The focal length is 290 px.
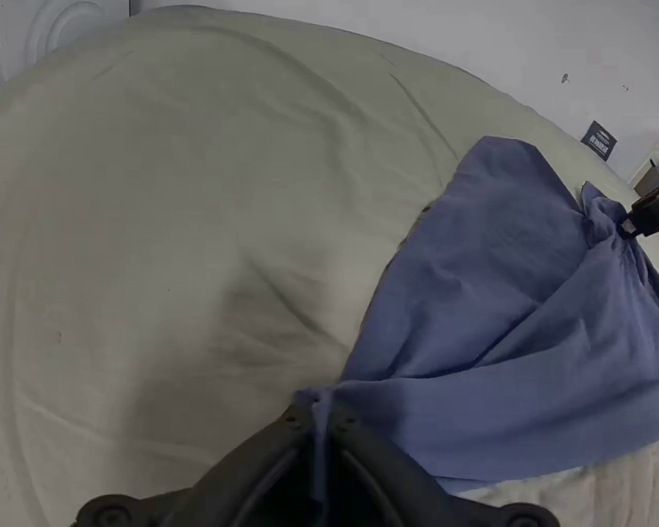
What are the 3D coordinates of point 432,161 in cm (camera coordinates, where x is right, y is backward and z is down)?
(9.9, -26.4, -10.0)

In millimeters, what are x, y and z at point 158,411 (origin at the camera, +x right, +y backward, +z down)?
(-79, -109, 68)

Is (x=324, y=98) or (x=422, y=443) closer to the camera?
(x=422, y=443)

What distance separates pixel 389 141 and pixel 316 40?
0.427 m

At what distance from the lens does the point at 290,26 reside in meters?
0.607

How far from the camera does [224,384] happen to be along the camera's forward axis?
0.408ft

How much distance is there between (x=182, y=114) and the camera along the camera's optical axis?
0.228 m

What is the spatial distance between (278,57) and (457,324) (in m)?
0.430

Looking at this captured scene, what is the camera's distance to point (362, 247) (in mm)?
179

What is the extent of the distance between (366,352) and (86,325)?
0.493ft

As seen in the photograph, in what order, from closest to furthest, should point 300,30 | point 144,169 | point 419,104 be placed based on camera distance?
point 144,169 → point 419,104 → point 300,30

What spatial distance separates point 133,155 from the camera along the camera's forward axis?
18.6cm

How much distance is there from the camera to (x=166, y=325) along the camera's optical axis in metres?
0.130

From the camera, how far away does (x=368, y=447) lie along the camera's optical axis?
0.240ft

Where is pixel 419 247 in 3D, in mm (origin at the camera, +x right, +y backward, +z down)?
(60, -189, -11)

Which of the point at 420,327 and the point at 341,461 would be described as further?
the point at 420,327

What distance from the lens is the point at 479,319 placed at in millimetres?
165

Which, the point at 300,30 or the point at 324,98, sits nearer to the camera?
the point at 324,98

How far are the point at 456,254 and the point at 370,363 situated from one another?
10.3cm

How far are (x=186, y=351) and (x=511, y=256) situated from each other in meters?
0.235

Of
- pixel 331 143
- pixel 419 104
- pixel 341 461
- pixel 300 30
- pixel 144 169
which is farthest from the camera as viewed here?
pixel 300 30

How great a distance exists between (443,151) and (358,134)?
96mm

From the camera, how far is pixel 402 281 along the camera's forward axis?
17.2cm
